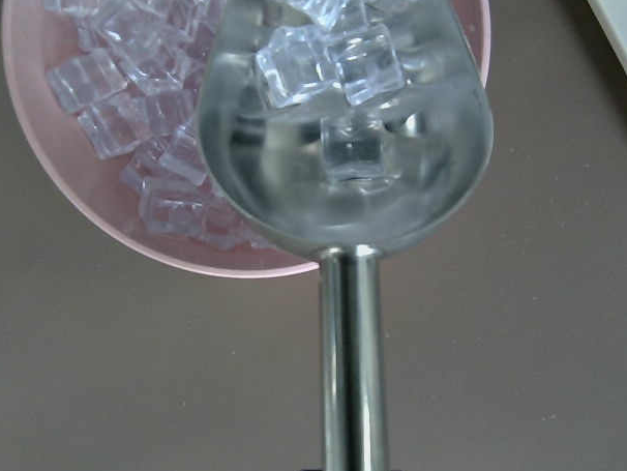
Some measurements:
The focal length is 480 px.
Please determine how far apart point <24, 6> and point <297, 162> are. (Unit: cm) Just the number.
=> 15.3
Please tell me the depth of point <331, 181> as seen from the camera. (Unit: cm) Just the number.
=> 14.5
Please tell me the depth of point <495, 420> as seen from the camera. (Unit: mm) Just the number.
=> 261
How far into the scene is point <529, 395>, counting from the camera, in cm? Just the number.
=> 26.1
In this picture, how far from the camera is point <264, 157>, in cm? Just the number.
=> 14.9
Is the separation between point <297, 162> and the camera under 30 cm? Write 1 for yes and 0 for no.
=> 1
